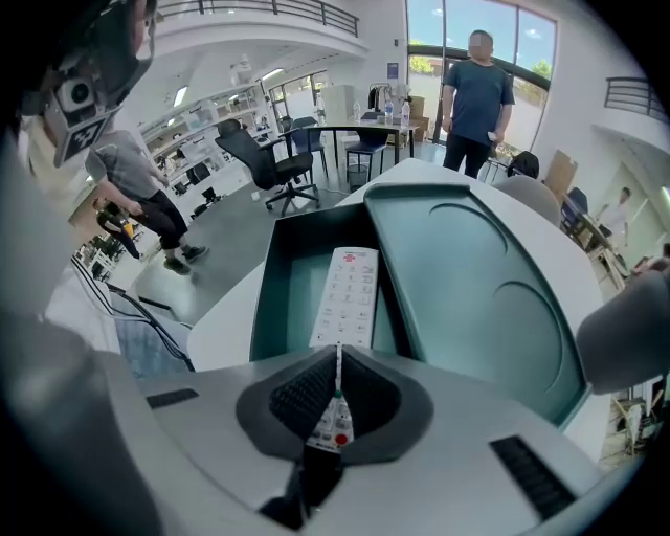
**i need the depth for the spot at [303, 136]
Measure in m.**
1.579 m

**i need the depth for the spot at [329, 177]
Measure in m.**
2.043 m

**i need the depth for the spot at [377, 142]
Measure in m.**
1.586 m

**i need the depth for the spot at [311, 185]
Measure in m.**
1.741 m

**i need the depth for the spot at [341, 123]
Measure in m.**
1.319 m

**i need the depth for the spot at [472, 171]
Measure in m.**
1.124 m

